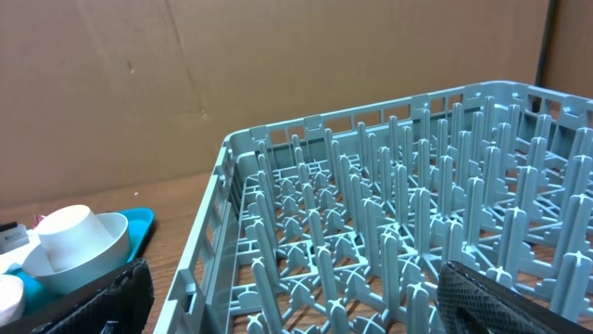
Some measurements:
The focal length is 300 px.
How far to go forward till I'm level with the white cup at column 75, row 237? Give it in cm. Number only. 21.6
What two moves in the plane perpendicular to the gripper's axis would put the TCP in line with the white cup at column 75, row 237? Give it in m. left 0.264 / down 0.155
